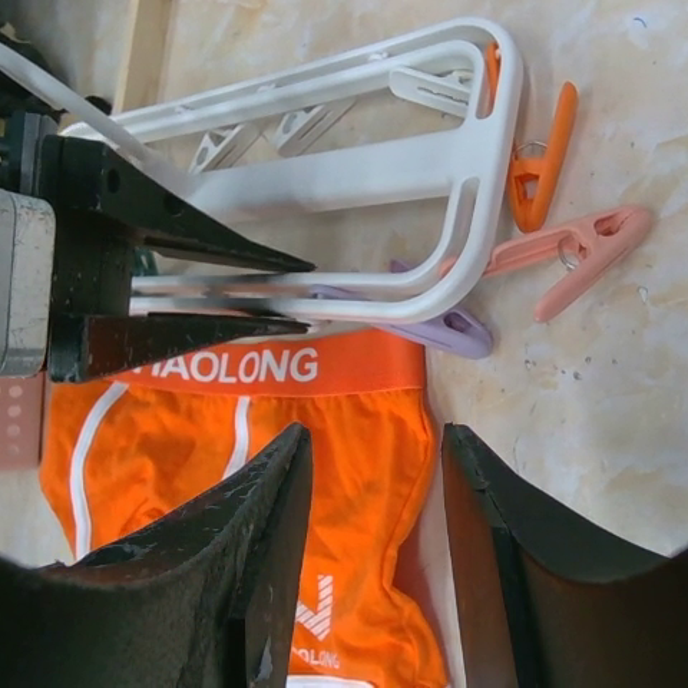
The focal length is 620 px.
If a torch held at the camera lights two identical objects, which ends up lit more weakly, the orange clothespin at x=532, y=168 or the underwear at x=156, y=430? The underwear
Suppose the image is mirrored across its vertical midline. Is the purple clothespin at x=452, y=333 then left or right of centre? Left
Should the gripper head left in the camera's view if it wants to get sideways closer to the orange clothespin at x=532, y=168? No
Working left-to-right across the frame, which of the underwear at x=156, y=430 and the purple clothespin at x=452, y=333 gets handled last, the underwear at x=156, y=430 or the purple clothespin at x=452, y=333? The purple clothespin
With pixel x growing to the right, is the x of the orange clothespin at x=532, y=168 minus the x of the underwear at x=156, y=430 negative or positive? Positive
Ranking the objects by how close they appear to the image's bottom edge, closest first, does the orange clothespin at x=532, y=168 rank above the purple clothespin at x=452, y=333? No
